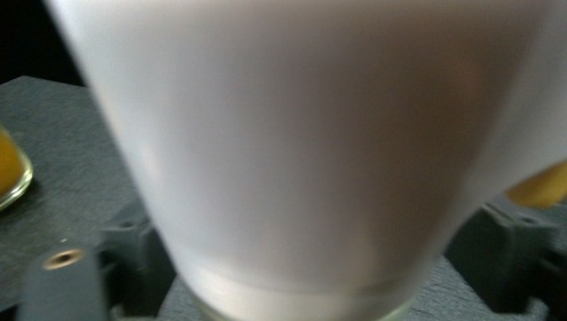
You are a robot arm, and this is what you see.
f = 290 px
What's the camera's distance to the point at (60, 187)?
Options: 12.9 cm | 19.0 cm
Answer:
19.0 cm
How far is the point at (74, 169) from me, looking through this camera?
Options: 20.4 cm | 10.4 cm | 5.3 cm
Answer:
20.4 cm
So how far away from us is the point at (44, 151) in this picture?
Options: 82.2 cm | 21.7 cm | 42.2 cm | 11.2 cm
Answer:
21.7 cm
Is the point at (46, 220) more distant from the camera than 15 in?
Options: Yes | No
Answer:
No
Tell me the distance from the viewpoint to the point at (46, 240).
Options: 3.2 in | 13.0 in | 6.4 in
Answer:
6.4 in
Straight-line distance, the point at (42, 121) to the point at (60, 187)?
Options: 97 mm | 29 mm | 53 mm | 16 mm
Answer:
97 mm
